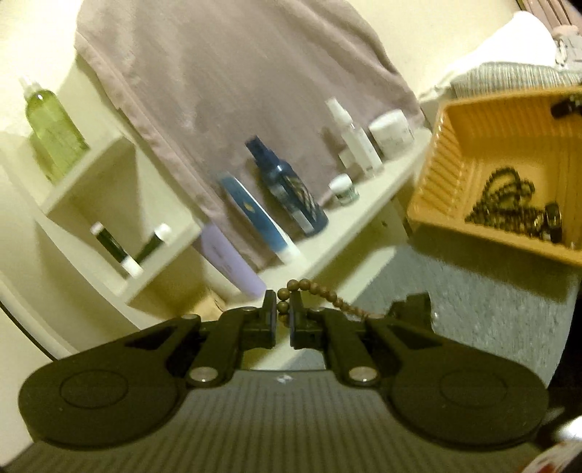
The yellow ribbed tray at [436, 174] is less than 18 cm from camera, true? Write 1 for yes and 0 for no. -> 0
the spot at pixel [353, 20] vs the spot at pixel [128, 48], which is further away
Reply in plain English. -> The spot at pixel [353, 20], it's more distant.
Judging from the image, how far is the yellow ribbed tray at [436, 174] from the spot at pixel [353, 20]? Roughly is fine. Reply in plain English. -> The distance is about 29 cm.
